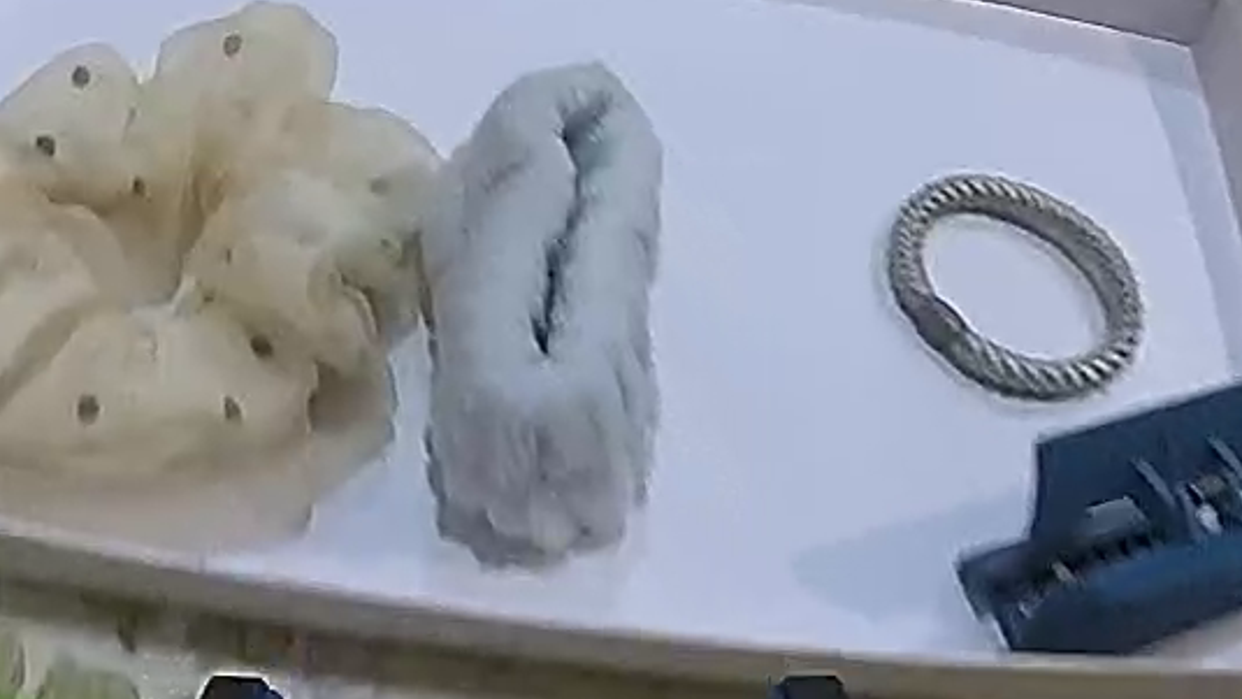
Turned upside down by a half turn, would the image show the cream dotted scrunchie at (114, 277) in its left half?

No.

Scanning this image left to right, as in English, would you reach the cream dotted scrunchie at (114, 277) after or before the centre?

Before.

